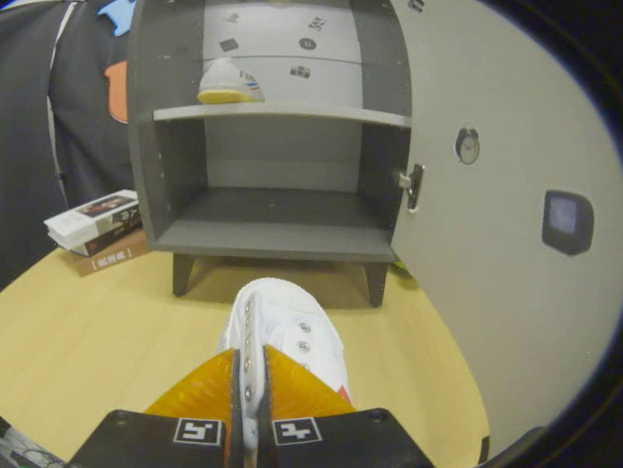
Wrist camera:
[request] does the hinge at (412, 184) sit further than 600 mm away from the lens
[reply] no
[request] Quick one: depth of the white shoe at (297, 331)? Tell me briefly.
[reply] Approximately 160 mm.
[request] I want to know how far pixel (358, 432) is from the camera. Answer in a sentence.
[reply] It's 61 mm away.
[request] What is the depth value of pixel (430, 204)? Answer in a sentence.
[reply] The depth is 264 mm.
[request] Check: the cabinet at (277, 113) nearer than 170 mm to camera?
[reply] no
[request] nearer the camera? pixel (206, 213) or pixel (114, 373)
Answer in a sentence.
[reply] Pixel (114, 373) is the nearer one.
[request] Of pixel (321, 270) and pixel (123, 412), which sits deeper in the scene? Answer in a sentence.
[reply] Pixel (321, 270) is farther.
